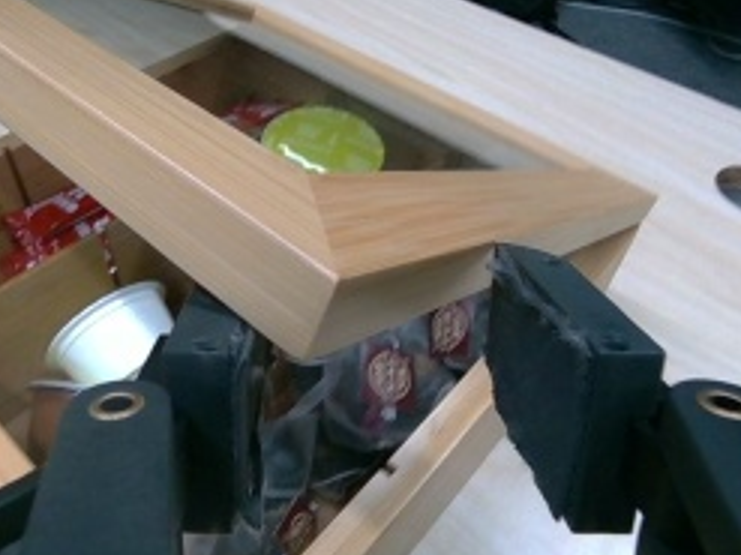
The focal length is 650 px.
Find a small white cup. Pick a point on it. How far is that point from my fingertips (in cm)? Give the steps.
Where the fingertips would meet: at (374, 289), depth ≈ 11.2 cm
Small white cup: at (100, 349), depth ≈ 23.6 cm
Forward = object depth − fingertip depth = 23.6 − 11.2 = 12.4 cm
Right of the fingertips ≈ -8.9 cm
Down from the fingertips ≈ 2.9 cm
Total distance = √(forward² + right² + down²) = √(12.4² + (-8.9)² + 2.9²) = 15.5 cm
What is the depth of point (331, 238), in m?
0.081
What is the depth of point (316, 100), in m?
0.314
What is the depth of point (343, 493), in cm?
21.8
